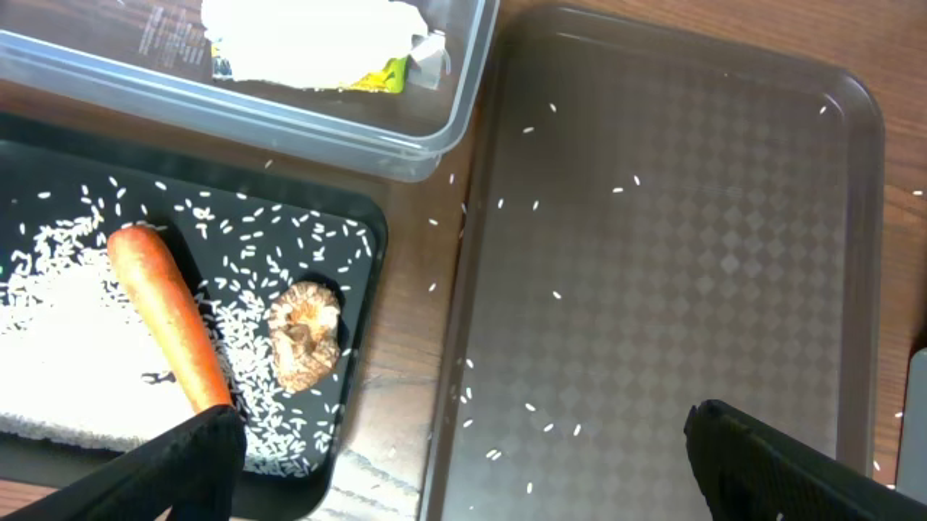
(1) Could you tell me how long the small brown wrinkled food chunk at (304, 310) is in the real world? (Unit: cm)
Solution: 6.2cm, roughly.
(2) Estimate the camera's range to the shallow black tray at (706, 265). (Unit: cm)
Solution: Roughly 33.3cm from the viewpoint.
(3) For my lab report, what is the width of the small brown wrinkled food chunk at (304, 310)? (Unit: cm)
Solution: 3.7cm
